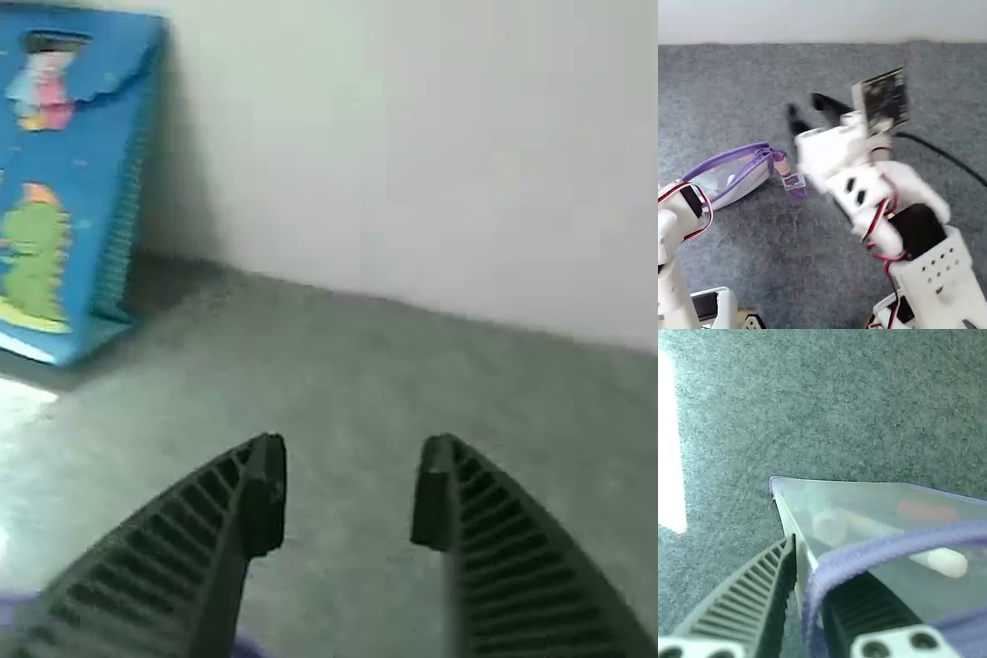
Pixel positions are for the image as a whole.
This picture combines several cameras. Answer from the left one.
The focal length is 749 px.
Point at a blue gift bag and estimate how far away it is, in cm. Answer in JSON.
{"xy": [40, 179], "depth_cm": 58.8}
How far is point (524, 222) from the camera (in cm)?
49.8
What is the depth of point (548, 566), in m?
0.094
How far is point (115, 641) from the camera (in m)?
0.078
